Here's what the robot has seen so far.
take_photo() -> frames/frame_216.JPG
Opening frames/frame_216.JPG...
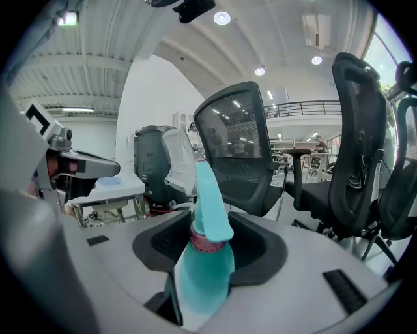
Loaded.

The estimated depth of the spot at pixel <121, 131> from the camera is 1198 millimeters.
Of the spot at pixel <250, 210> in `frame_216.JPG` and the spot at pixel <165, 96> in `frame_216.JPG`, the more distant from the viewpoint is the spot at pixel <165, 96> in `frame_216.JPG`.
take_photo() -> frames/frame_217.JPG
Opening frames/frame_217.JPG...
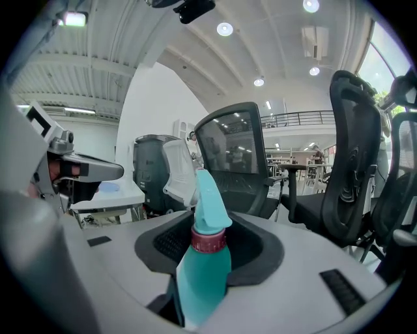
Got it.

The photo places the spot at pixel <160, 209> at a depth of 1036 millimeters.
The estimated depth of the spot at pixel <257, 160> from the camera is 431 millimeters.
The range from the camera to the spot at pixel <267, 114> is 4854 millimeters.
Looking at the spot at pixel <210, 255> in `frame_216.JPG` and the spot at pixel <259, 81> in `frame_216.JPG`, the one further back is the spot at pixel <259, 81> in `frame_216.JPG`.
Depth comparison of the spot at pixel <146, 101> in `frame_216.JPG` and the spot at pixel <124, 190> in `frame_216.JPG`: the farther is the spot at pixel <146, 101> in `frame_216.JPG`.
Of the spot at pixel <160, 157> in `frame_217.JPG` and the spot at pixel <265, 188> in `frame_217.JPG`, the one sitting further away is the spot at pixel <160, 157> in `frame_217.JPG`.
